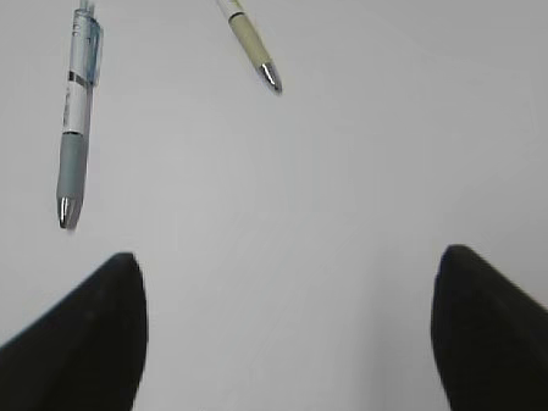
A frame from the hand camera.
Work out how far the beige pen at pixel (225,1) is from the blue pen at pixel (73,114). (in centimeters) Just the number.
11.3
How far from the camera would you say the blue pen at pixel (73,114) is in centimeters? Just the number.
34.6
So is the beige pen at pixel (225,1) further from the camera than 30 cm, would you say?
Yes
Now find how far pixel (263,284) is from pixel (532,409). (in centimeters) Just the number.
24.5
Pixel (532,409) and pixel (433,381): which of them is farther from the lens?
pixel (433,381)
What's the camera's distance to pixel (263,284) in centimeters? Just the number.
32.1
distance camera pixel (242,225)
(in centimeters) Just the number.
33.0
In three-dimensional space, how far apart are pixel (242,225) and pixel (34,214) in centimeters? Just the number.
11.6
